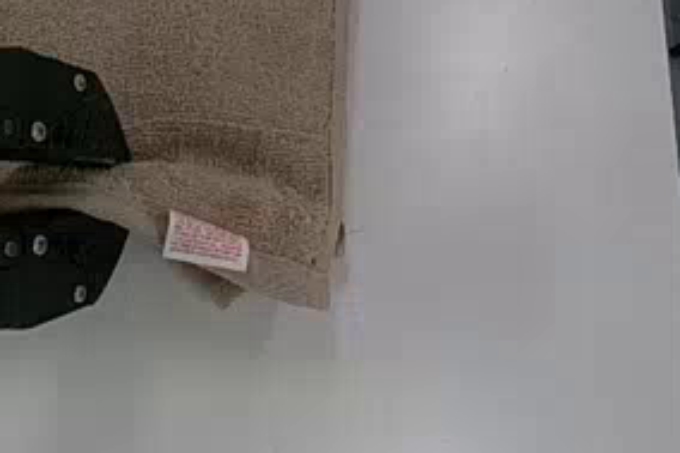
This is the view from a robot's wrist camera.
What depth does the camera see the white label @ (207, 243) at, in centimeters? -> 17.7 centimeters
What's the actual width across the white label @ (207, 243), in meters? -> 0.014 meters
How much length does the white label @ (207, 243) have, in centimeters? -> 2.9 centimeters
